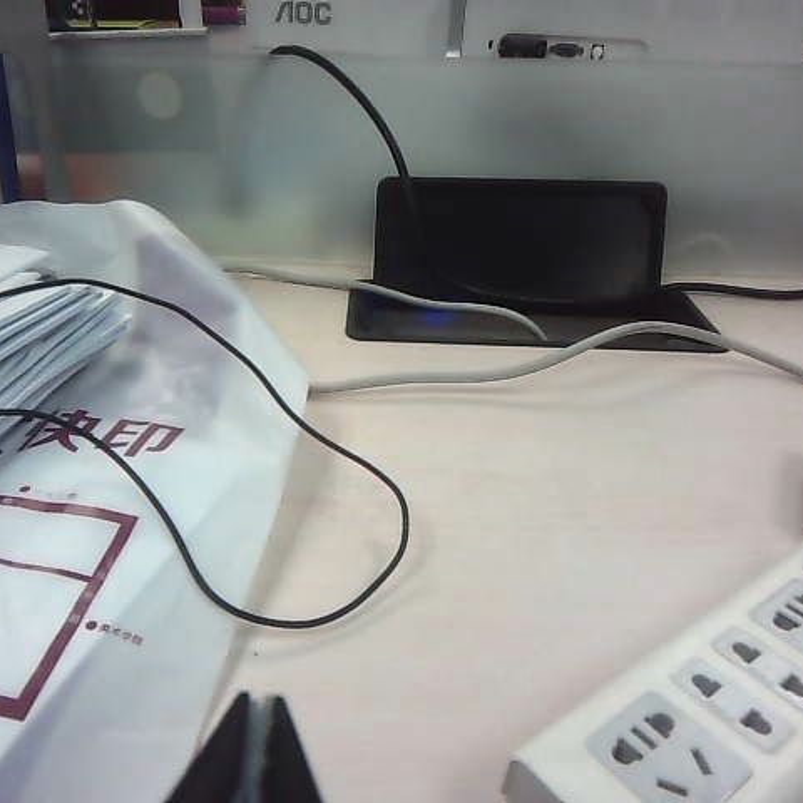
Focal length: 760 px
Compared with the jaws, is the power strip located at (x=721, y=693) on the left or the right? Right.
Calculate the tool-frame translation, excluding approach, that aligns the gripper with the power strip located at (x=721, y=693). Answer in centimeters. 12.9 cm to the right, 11.5 cm down.
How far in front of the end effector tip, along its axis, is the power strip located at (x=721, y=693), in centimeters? About 10.1 cm.
